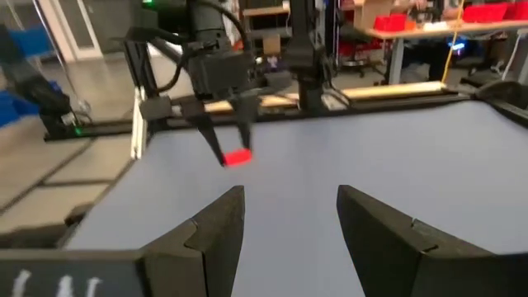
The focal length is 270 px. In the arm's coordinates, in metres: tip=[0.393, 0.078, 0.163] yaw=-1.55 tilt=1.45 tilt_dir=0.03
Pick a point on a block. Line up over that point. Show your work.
Block: at (238, 157)
Spot straight below the gripper: below the image
Gap right in the image ≈ -0.061 m
Gap up in the image ≈ 0.220 m
Image right, in the arm's axes = (cos(yaw), sin(yaw)) = (cos(-1.55), sin(-1.55)) = (0.021, -1.000)
Image up, in the arm's axes = (-sin(yaw), cos(yaw)) = (1.000, 0.021)
Move = gap right × image right + gap up × image up = -0.061 × (0.021, -1.000) + 0.220 × (1.000, 0.021) = (0.219, 0.066) m
New position = tip + move = (0.393, 0.078) + (0.219, 0.066) = (0.612, 0.144) m
Length of the move = √(0.219² + 0.066²) = 0.229 m
Lined up already (within 0.02 m)? 0.229 ≥ 0.02, so no
